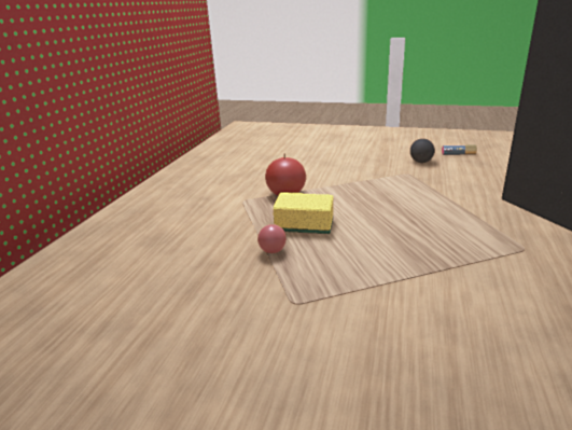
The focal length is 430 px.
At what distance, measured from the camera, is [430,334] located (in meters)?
0.444

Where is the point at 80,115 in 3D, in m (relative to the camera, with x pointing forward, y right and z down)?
(0.747, -0.359, -0.173)

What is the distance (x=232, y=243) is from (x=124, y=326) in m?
0.196

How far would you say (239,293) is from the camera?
521 millimetres

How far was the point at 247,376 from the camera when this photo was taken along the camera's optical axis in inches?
16.08

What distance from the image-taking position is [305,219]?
0.630 m

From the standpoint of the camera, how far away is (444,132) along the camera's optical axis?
3.529 feet

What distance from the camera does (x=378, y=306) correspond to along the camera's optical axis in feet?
1.598

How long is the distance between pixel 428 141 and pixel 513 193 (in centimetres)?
48.9

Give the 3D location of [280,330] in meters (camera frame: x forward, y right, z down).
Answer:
(0.461, -0.005, 0.123)

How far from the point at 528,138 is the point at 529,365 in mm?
213

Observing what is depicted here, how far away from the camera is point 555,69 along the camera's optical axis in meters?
0.327

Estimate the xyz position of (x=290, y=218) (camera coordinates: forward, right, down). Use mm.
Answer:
(634, 7, 5)

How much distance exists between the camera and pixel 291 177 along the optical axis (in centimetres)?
71.9

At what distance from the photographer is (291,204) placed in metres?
0.639

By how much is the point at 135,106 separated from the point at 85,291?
47.9 cm
